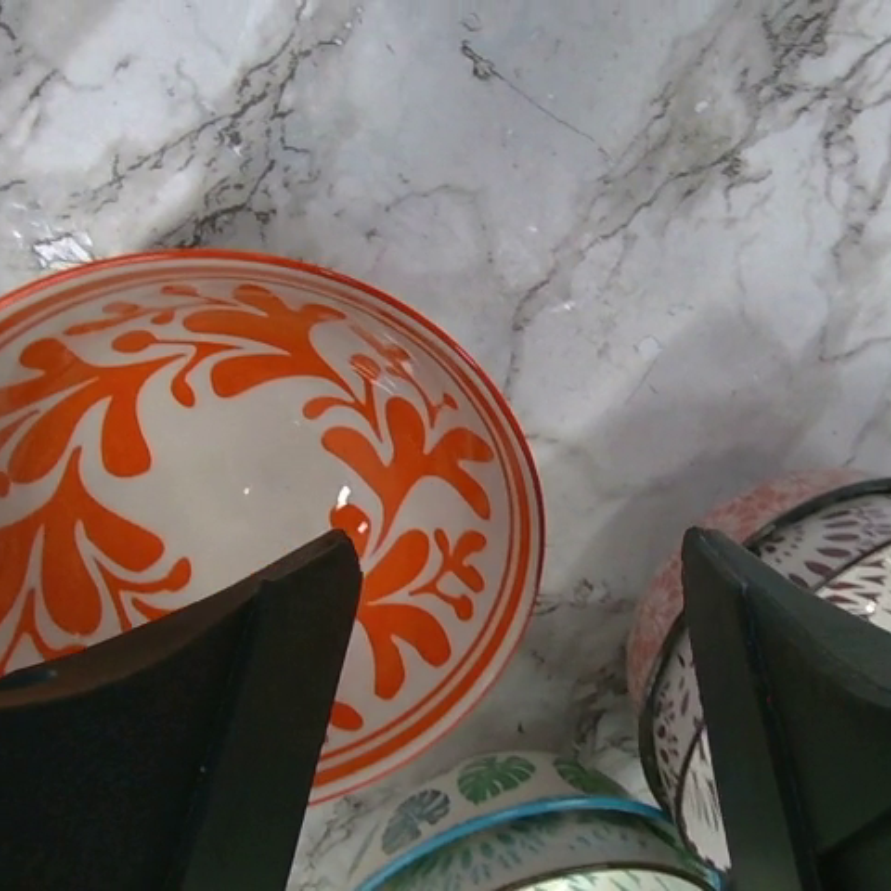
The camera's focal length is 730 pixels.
Q1. which closer to fingertip, the red bowl located at (177,464) or the lattice bowl located at (880,576)
A1. the red bowl

Q2. What is the distance that the fingertips are from the teal bowl located at (492,817)?
A2. 0.076 metres

